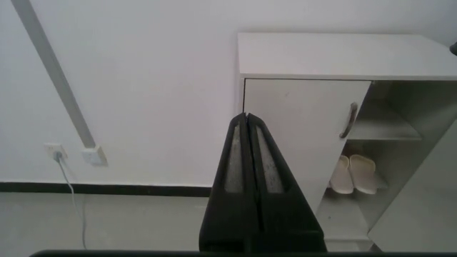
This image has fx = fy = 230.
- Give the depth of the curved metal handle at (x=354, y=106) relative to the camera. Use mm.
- Approx. 457 millimeters
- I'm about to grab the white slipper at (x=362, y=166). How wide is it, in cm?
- Approx. 7.9 centimeters
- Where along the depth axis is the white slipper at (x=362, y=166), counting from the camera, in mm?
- Approx. 774 millimeters
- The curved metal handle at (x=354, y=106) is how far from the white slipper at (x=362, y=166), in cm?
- Approx. 41.0 centimeters
